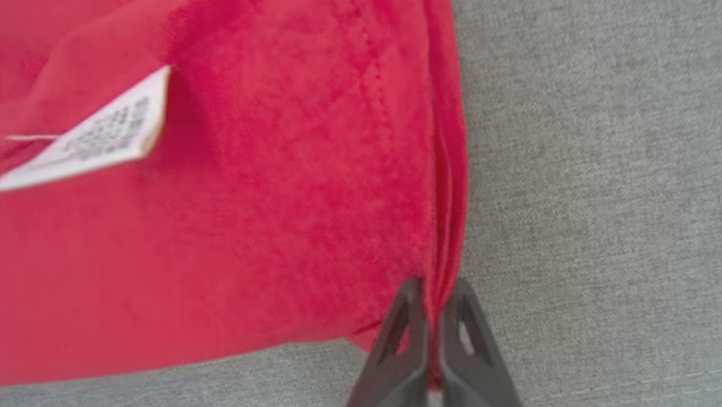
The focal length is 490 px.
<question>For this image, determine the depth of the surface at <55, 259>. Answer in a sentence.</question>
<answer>The camera is 0.149m from the surface at <55, 259>.</answer>
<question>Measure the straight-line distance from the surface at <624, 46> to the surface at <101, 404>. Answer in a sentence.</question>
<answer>That's roughly 0.179m.</answer>
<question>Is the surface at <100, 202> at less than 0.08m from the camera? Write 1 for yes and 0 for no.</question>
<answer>0</answer>
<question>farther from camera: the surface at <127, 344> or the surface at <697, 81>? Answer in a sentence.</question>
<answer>My answer is the surface at <127, 344>.</answer>
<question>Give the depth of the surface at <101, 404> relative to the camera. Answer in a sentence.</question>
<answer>It's about 0.159m away.</answer>
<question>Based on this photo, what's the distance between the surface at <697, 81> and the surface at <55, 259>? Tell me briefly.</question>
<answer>approx 0.174m</answer>
